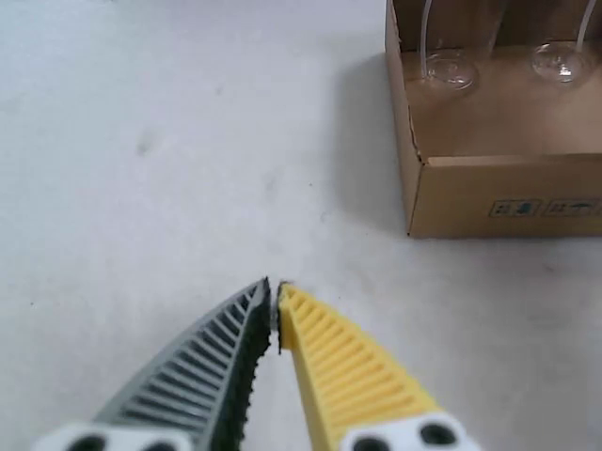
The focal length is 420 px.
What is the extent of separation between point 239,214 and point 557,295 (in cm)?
15.1

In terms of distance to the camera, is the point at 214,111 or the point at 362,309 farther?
the point at 214,111

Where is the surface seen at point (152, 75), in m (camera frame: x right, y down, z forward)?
(-0.105, -0.108, 0.302)

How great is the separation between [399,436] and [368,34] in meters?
0.287

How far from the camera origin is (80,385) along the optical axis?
0.179 m

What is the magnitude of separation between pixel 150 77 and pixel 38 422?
226 millimetres

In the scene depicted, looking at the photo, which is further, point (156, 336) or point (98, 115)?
point (98, 115)

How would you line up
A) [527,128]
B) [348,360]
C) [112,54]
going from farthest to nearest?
[112,54] > [527,128] > [348,360]

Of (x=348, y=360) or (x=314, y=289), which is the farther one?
(x=314, y=289)

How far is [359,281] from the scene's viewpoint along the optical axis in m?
0.192

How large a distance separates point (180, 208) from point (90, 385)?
9.5cm

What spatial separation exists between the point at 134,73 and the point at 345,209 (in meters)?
0.196

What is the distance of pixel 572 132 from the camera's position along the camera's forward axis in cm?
22.9

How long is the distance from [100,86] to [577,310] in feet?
1.034

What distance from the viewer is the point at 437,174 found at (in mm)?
166

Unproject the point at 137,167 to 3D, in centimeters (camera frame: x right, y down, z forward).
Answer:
(-9.6, -3.5, 25.1)

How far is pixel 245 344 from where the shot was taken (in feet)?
0.354

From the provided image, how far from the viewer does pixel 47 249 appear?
0.223 m

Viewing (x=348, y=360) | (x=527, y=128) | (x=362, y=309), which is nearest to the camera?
(x=348, y=360)

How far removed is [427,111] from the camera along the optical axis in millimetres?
248

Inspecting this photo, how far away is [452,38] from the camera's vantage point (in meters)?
0.267

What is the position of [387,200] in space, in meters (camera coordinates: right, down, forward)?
(0.044, -0.014, 0.218)

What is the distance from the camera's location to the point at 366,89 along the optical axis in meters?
0.269
